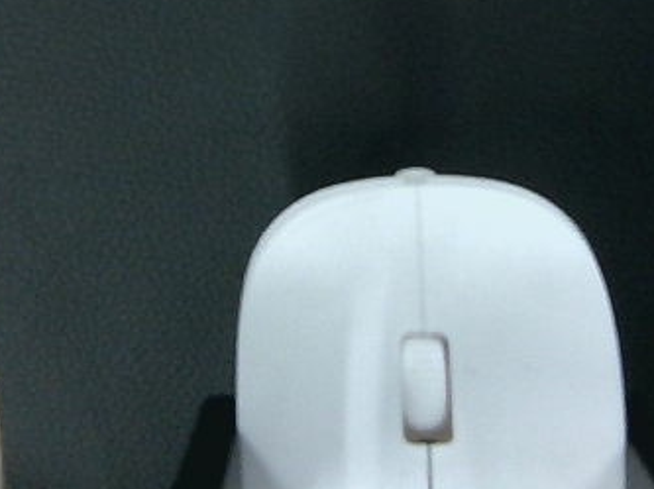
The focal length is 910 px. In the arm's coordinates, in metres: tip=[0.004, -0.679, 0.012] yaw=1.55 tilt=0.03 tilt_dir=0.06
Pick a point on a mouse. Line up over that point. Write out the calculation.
Mouse: at (431, 381)
Where the gripper would land: (420, 440)
Offset right in the image ≈ 0.001 m
Offset up in the image ≈ 0.021 m
Image right, in the arm's axes = (cos(yaw), sin(yaw)) = (cos(1.55), sin(1.55)) = (0.021, 1.000)
Image up, in the arm's axes = (-sin(yaw), cos(yaw)) = (-1.000, 0.021)
Move = offset right * image right + offset up * image up = 0.001 * (0.021, 1.000) + 0.021 * (-1.000, 0.021) = (-0.021, 0.001) m
New position = tip + move = (0.004, -0.679) + (-0.021, 0.001) = (-0.017, -0.678) m
Length of the move = sqrt((-0.021)^2 + 0.001^2) = 0.021 m
Lined up to begin with (within 0.02 m)? 0.021 >= 0.02, so no
